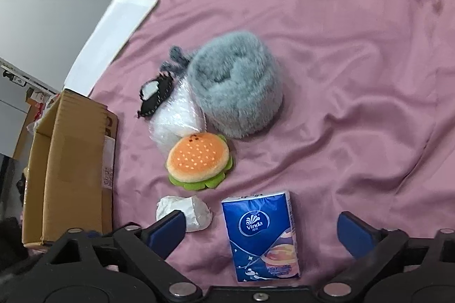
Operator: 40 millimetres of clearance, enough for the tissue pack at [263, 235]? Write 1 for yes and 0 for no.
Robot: 0
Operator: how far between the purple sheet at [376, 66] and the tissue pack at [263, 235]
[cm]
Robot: 17 centimetres
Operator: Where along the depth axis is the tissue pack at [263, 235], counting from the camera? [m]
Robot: 0.19 metres
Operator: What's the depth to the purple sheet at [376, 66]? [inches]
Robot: 8 inches
